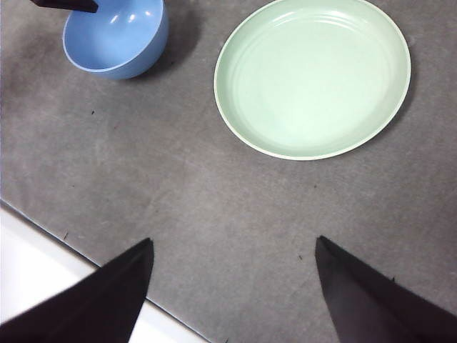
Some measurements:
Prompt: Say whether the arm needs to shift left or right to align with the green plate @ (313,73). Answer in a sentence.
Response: That's right.

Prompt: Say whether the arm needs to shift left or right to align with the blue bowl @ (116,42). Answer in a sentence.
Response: That's left.

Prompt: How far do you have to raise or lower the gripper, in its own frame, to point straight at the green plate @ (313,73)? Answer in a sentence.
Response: Go 4.3 centimeters up.

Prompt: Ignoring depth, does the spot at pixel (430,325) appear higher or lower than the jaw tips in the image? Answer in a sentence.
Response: In the image, the spot at pixel (430,325) appears lower than the jaw tips.

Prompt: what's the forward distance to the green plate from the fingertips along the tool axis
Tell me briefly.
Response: 27.3 centimeters forward.

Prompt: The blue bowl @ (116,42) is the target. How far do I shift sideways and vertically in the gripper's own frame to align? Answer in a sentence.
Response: Move 15.9 centimeters left and 7.5 centimeters up.

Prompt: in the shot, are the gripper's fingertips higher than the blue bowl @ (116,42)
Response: No.

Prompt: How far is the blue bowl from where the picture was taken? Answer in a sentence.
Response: It's 43.7 centimeters away.

